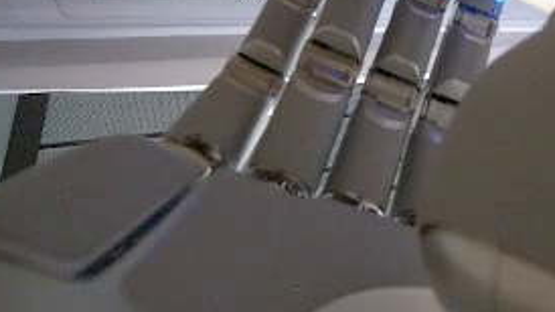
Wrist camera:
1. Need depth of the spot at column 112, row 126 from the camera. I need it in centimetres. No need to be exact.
168 cm
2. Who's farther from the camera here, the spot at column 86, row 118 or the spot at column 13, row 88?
the spot at column 86, row 118
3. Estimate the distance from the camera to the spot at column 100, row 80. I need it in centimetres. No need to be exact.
89 cm
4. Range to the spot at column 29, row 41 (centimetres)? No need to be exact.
82 cm
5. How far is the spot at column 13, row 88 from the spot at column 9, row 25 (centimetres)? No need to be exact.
13 cm
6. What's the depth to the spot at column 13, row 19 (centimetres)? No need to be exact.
78 cm
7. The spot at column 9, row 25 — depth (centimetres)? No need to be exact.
79 cm
